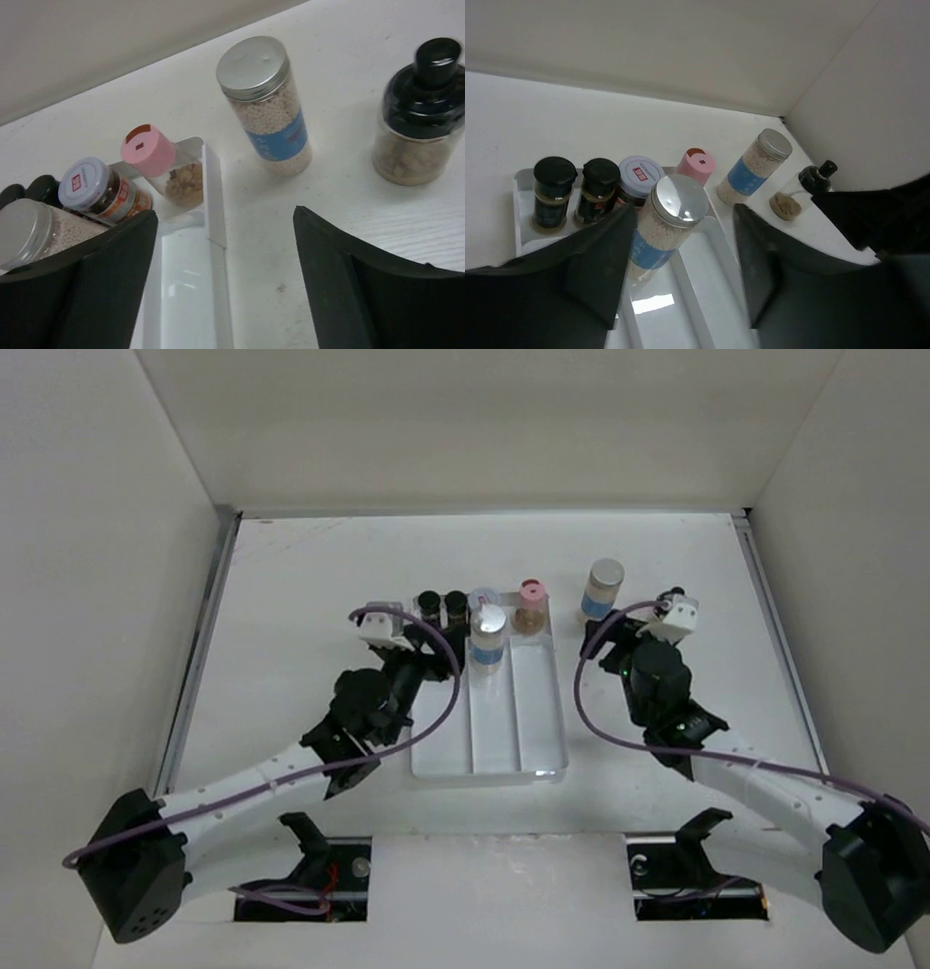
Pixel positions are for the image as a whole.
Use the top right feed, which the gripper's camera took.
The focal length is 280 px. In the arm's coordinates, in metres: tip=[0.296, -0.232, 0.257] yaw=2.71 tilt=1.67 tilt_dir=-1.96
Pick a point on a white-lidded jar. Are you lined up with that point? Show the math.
White-lidded jar: pixel (639, 177)
Going straight down, the gripper lands at: (593, 340)
Gap right in the picture ~ -0.001 m
Gap up in the picture ~ 0.155 m
Picture right, in the arm's axes = (cos(yaw), sin(yaw)) = (cos(2.71), sin(2.71)) = (-0.908, 0.418)
Picture up, in the arm's axes = (-sin(yaw), cos(yaw)) = (-0.418, -0.908)
Move = gap right * picture right + gap up * picture up = -0.001 * (-0.908, 0.418) + 0.155 * (-0.418, -0.908) = (-0.064, -0.141) m
Target = tip + move = (0.296, -0.232) + (-0.064, -0.141) = (0.232, -0.373) m
Length of the move = sqrt((-0.064)**2 + (-0.141)**2) = 0.155 m
Lined up (within 0.02 m)? 0.155 >= 0.02, so no
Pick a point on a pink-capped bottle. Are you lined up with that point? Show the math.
Pink-capped bottle: pixel (696, 165)
Going straight down, the gripper lands at: (593, 340)
Gap right in the picture ~ 0.069 m
Gap up in the picture ~ 0.196 m
Picture right, in the arm's axes = (cos(yaw), sin(yaw)) = (cos(2.71), sin(2.71)) = (-0.908, 0.418)
Picture up, in the arm's axes = (-sin(yaw), cos(yaw)) = (-0.418, -0.908)
Move = gap right * picture right + gap up * picture up = 0.069 * (-0.908, 0.418) + 0.196 * (-0.418, -0.908) = (-0.145, -0.149) m
Target = tip + move = (0.296, -0.232) + (-0.145, -0.149) = (0.151, -0.381) m
Length of the move = sqrt((-0.145)**2 + (-0.149)**2) = 0.208 m
Lined up (within 0.02 m)? 0.208 >= 0.02, so no
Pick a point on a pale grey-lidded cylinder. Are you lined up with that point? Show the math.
Pale grey-lidded cylinder: pixel (666, 225)
Going straight down, the gripper lands at: (593, 340)
Gap right in the picture ~ 0.026 m
Gap up in the picture ~ 0.068 m
Picture right, in the arm's axes = (cos(yaw), sin(yaw)) = (cos(2.71), sin(2.71)) = (-0.908, 0.418)
Picture up, in the arm's axes = (-sin(yaw), cos(yaw)) = (-0.418, -0.908)
Move = gap right * picture right + gap up * picture up = 0.026 * (-0.908, 0.418) + 0.068 * (-0.418, -0.908) = (-0.052, -0.051) m
Target = tip + move = (0.296, -0.232) + (-0.052, -0.051) = (0.244, -0.283) m
Length of the move = sqrt((-0.052)**2 + (-0.051)**2) = 0.073 m
Lined up (within 0.02 m)? 0.073 >= 0.02, so no
